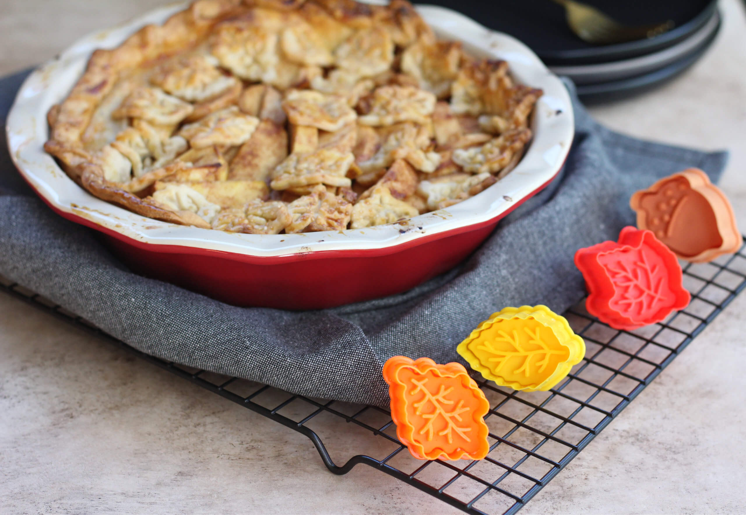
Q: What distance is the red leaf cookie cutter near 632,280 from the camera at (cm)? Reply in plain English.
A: The camera sees the red leaf cookie cutter near 632,280 at a depth of 52.2 cm.
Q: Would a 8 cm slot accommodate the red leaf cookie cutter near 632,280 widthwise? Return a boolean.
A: True
